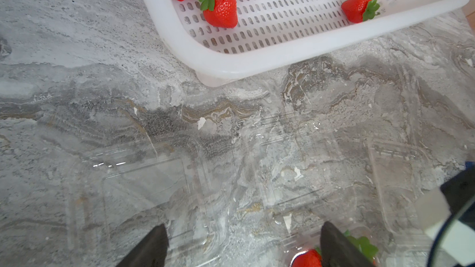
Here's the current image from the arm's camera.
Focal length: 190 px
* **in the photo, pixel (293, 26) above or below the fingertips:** above
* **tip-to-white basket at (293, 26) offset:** right 6.7 cm, up 7.8 cm and forward 22.3 cm
